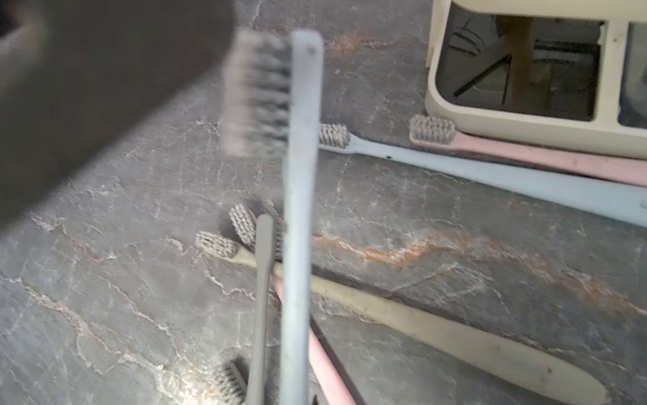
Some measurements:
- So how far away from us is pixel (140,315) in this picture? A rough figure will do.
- 21 centimetres
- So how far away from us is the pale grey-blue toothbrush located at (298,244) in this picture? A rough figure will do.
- 8 centimetres
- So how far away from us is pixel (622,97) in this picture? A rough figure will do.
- 18 centimetres
